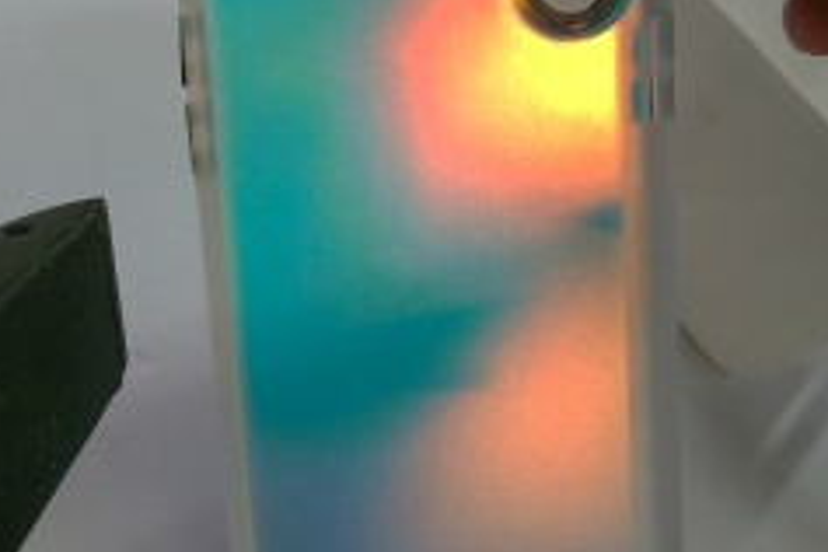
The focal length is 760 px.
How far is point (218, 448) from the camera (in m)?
0.18
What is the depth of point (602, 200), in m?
0.12
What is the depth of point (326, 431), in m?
0.11
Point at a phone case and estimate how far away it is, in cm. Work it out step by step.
Position in the image: (427, 141)
Opposite edges: (203, 220), (668, 211)
Apparent size = √((668 − 203)² + (220 − 211)²) = 465 px
Real size ≈ 7.2 cm
Distance from the camera = focal length × real size ÷ apparent size = 760 × 7.2 ÷ 465 = 11.8 cm
